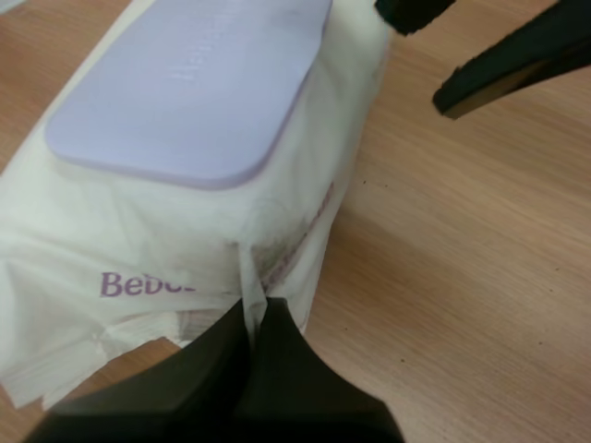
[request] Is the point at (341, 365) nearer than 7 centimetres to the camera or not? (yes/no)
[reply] No
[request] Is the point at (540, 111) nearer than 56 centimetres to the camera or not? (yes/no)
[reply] Yes
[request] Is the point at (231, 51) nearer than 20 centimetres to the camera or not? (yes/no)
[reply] Yes
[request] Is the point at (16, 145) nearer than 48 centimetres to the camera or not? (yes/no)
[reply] Yes
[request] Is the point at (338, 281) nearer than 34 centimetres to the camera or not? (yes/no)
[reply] Yes
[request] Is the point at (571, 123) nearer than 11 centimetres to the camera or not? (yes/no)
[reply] No
